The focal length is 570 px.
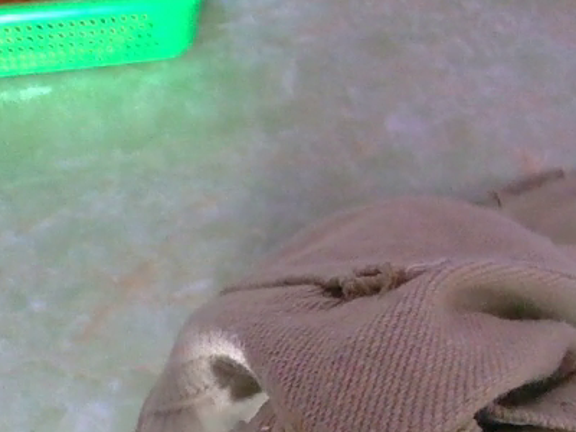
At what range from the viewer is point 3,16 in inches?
15.53

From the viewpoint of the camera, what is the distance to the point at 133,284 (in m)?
0.414

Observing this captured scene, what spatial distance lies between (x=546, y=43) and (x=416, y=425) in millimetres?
546

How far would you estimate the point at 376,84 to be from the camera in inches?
19.82

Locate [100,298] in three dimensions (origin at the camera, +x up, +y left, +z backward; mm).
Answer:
(-59, 133, -409)

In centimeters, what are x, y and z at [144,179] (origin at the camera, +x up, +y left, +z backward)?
(2.8, 11.1, -45.4)

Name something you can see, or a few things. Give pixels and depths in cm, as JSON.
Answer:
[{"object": "trousers", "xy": [418, 369], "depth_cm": 8.4}]

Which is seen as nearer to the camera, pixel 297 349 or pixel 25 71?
pixel 297 349

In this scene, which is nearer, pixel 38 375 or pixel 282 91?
pixel 38 375

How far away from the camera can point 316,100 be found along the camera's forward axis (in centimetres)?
49.3

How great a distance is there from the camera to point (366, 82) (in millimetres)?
504

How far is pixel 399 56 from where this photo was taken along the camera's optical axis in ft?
1.701

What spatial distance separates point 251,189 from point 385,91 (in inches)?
5.97

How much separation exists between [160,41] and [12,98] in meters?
0.130

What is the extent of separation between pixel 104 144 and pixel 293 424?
0.419 metres

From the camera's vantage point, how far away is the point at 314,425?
8.0cm

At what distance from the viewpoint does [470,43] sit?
1.736 feet

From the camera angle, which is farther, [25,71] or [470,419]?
[25,71]
